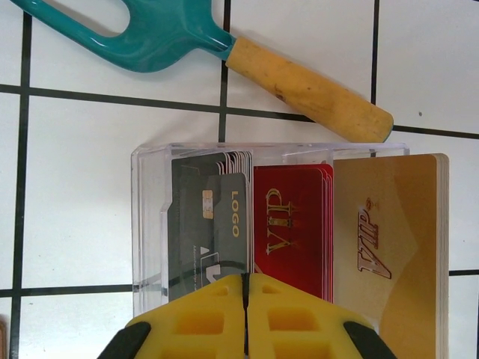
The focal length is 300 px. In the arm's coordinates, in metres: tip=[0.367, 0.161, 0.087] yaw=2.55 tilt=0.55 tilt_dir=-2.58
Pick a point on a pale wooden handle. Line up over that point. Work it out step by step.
Pale wooden handle: pixel (313, 95)
Going straight down, the gripper lands at: (212, 248)
Error right in the image ≈ 0.053 m
Error up in the image ≈ 0.083 m
Image right, in the arm's axes = (cos(yaw), sin(yaw)) = (cos(2.55), sin(2.55)) = (-0.830, 0.558)
Image up, in the arm's axes = (-sin(yaw), cos(yaw)) = (-0.558, -0.830)
Move = error right × image right + error up × image up = 0.053 × (-0.830, 0.558) + 0.083 × (-0.558, -0.830) = (-0.090, -0.039) m
Target = tip + move = (0.367, 0.161) + (-0.090, -0.039) = (0.277, 0.122) m
Length of the move = √((-0.090)² + (-0.039)²) = 0.098 m
Lined up already (within 0.02 m)? 0.098 ≥ 0.02, so no
